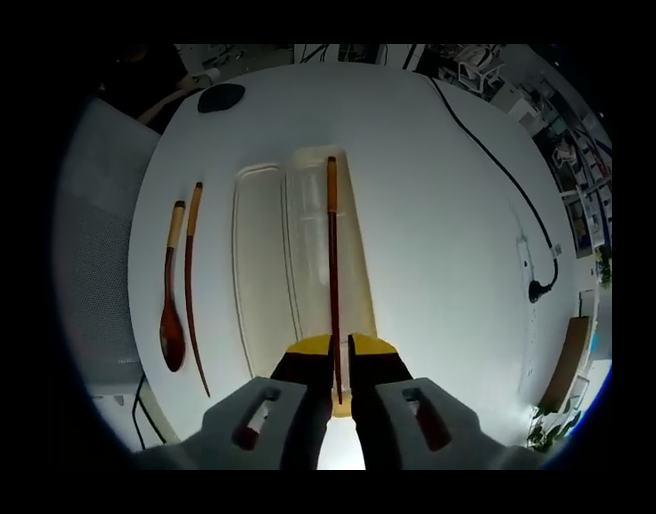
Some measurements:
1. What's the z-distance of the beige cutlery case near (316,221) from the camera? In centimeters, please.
16.1 cm from the camera.
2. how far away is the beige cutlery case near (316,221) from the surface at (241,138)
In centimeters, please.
Roughly 15.6 cm in a straight line.
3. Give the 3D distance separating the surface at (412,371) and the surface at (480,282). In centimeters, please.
The distance is about 12.5 cm.
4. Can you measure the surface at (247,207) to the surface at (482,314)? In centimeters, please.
About 28.0 cm, straight-line.
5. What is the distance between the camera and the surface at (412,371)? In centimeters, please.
The camera is 14.4 cm from the surface at (412,371).
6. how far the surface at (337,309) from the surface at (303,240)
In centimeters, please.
Somewhere around 6.6 cm.
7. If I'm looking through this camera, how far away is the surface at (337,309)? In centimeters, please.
Looks like 14.5 cm.
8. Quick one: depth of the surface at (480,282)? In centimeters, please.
The surface at (480,282) sits about 17.0 cm away.
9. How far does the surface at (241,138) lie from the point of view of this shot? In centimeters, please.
That's 18.3 cm.
